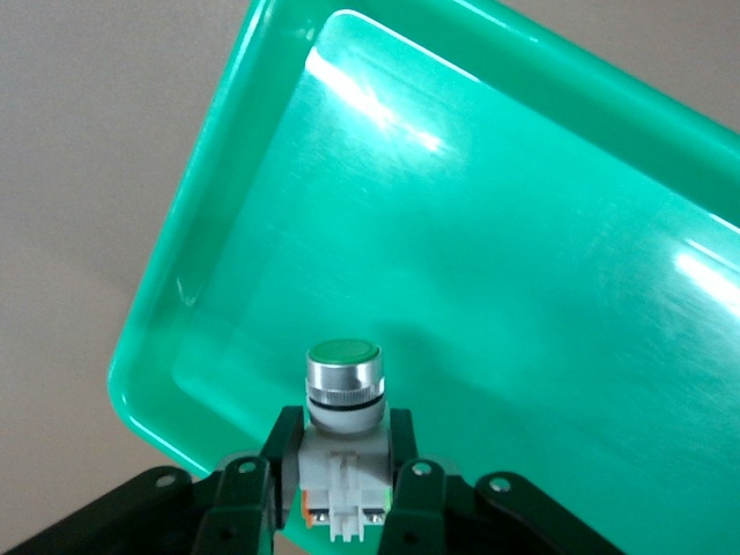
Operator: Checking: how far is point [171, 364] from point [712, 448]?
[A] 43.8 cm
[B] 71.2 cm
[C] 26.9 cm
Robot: [C]
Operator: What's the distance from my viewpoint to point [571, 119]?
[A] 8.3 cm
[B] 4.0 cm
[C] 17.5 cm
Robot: [C]
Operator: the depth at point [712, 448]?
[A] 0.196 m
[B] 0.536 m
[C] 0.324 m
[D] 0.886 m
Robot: [A]
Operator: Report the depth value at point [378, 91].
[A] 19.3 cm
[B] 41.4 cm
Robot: [A]
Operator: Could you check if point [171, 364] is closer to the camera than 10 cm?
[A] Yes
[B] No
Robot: [B]
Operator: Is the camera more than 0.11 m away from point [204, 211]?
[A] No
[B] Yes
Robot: [B]
